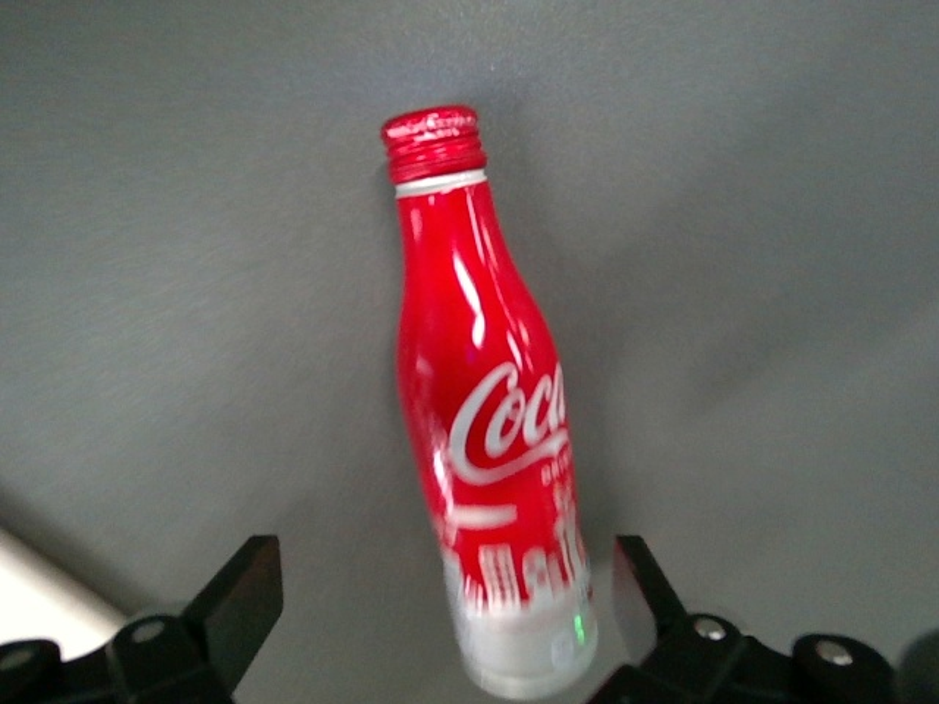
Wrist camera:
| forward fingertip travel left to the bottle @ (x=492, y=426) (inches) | 0.2 |
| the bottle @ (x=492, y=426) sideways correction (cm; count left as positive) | -1.4 |
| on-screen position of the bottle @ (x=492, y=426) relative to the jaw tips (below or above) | above |
